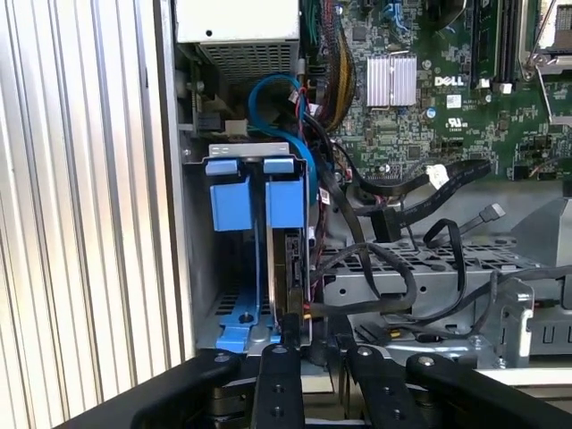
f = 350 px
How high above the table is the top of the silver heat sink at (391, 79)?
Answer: 2.2 cm
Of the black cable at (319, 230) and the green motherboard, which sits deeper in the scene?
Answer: The green motherboard
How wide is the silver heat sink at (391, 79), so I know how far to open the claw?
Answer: 4.3 cm
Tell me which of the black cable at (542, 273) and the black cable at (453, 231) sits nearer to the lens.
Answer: The black cable at (542, 273)
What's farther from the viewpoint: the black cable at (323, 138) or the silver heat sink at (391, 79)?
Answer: The silver heat sink
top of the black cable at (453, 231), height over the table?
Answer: 11.2 cm
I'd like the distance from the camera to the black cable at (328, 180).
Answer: 22.7 cm
